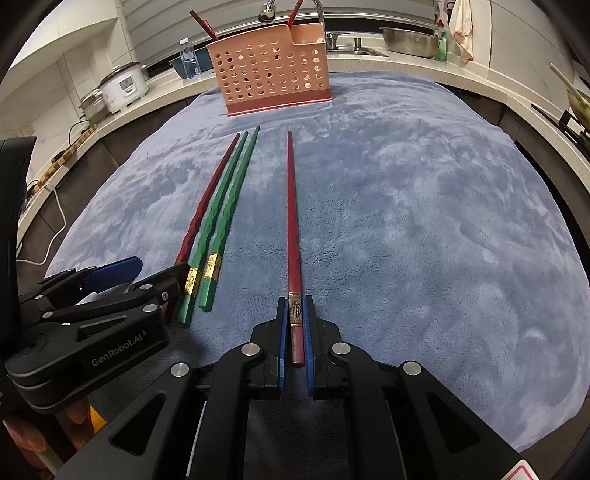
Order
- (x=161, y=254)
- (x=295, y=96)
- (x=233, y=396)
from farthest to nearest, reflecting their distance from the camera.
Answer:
1. (x=295, y=96)
2. (x=161, y=254)
3. (x=233, y=396)

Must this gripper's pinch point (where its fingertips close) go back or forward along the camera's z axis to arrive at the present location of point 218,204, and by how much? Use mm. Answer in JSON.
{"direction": "forward", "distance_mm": 53}

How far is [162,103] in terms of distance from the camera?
54.0 centimetres

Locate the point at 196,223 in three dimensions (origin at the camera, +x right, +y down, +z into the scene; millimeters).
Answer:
(-82, -20, 174)

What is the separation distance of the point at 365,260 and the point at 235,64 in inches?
13.78

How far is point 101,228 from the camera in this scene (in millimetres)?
206

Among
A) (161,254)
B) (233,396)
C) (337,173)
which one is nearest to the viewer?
(233,396)

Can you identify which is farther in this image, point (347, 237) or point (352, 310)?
point (347, 237)

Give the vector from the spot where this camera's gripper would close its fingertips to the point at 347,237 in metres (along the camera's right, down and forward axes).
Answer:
(0.032, -0.043, 0.017)

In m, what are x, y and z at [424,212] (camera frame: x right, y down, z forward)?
(0.093, -0.026, 0.146)

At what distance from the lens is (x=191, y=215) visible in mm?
185

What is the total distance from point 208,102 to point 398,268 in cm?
59.0

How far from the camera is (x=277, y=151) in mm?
223

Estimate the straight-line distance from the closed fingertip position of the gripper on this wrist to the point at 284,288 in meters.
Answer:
0.02

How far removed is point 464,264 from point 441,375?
0.07 meters

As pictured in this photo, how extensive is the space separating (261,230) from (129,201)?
194 millimetres

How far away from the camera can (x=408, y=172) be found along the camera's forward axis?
0.576ft

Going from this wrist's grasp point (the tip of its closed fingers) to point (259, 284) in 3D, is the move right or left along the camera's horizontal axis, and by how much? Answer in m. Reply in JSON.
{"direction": "left", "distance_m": 0.024}

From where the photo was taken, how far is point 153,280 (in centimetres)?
11.7

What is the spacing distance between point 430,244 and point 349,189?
0.07 meters

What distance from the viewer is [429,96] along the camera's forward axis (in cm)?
30.7

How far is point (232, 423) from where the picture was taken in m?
0.04

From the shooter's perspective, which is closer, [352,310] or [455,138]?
[352,310]

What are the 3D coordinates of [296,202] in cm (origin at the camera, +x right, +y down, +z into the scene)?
(0.0, -3.5, 17.3)

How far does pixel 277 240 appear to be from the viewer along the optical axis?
0.15 metres

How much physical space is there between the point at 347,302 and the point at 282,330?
0.04 meters
